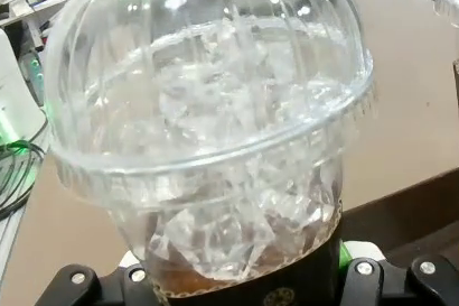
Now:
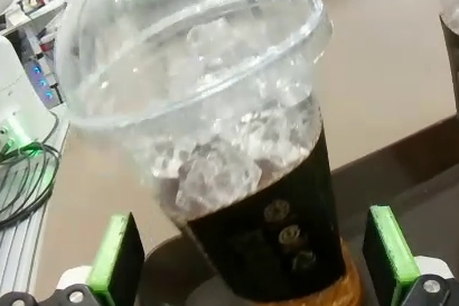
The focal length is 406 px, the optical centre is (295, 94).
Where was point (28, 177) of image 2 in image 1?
[12, 175]
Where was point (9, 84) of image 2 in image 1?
[1, 78]
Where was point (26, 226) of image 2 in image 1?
[4, 227]
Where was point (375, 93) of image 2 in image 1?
[373, 131]
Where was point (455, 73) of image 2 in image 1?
out of view
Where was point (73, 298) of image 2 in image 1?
on the gripper
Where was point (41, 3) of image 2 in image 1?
out of view
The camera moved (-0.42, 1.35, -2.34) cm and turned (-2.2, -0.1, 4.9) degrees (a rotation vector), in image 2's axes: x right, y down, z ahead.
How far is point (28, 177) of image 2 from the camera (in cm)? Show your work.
Match in image 1: (12, 175)
Lens distortion: too large to triangulate
Depth ≈ 65.3 cm
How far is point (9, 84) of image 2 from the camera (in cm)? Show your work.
Match in image 1: (1, 78)
Lens distortion: too large to triangulate
Depth ≈ 69.4 cm
